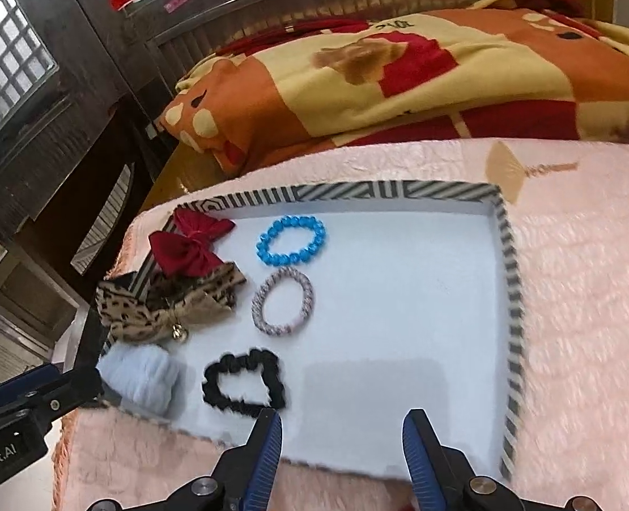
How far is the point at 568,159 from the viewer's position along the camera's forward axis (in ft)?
0.920

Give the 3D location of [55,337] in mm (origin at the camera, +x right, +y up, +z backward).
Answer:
(-1590, -397, -1667)

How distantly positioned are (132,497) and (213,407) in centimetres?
11.5

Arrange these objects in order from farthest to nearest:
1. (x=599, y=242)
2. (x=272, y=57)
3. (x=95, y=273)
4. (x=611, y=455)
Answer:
1. (x=95, y=273)
2. (x=272, y=57)
3. (x=599, y=242)
4. (x=611, y=455)

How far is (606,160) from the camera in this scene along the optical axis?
0.872 feet

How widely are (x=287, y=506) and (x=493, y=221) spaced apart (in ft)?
0.856

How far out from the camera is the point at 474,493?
6.0 centimetres

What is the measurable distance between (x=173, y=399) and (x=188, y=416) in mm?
23

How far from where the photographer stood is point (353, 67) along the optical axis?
31.9 cm

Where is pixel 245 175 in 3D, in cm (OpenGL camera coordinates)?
(-7.7, 9.2, -38.2)

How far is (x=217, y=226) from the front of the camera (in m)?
0.354

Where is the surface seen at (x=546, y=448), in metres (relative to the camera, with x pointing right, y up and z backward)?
(0.142, -0.110, -0.153)

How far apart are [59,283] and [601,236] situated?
648 millimetres

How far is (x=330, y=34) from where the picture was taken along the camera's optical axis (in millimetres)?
422

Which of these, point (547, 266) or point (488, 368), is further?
point (547, 266)

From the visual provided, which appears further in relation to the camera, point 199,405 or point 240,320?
point 240,320

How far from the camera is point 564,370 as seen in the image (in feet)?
0.592

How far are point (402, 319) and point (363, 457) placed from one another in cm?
9.9

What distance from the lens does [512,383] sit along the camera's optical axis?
0.164m

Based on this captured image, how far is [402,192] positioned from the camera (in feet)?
0.944

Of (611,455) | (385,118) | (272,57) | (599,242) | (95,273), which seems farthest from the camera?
(95,273)

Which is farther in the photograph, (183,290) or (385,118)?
(385,118)

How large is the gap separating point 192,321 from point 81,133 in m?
0.663
